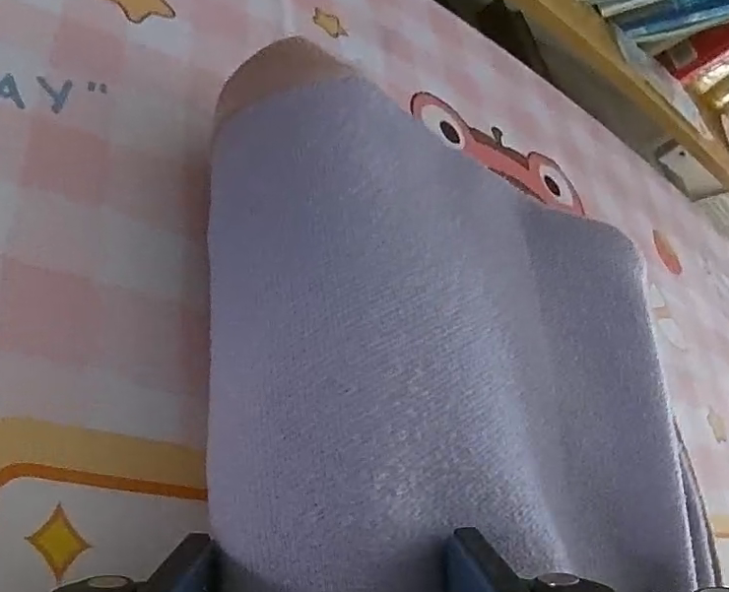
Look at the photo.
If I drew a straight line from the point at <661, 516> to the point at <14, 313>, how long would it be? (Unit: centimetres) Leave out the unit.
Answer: 18.2
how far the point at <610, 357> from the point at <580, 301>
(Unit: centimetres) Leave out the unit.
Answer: 2.0
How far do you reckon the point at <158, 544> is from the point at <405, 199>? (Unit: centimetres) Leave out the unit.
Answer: 10.5
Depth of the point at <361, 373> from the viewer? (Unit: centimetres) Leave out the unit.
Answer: 15.3
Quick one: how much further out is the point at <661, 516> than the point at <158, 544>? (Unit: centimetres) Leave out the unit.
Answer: 2.9
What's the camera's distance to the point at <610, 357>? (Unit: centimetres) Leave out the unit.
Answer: 21.6
